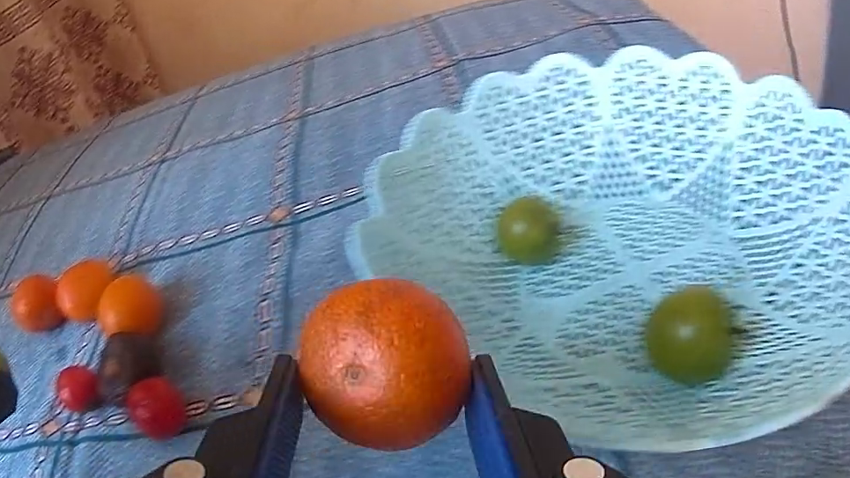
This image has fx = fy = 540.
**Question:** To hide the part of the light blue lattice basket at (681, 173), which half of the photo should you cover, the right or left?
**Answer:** right

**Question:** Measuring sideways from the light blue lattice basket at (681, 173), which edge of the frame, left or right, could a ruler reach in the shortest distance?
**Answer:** right

